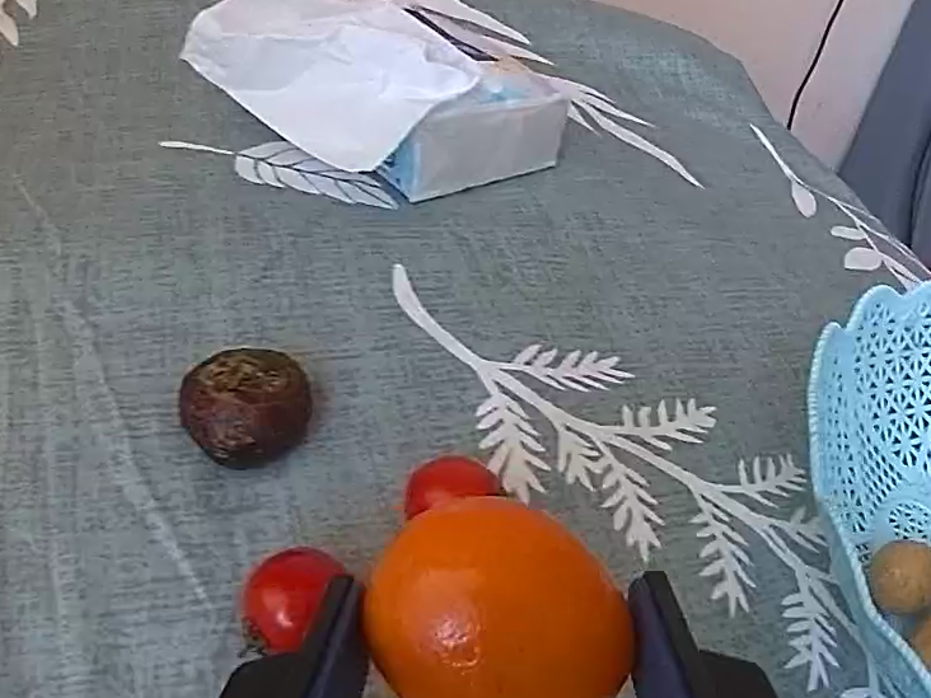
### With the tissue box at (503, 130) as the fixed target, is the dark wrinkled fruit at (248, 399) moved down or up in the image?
up

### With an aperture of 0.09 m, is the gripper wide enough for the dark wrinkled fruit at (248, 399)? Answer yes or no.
yes

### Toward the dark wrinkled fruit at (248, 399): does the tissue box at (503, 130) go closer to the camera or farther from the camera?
closer

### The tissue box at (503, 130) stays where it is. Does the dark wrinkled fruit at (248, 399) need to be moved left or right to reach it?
right

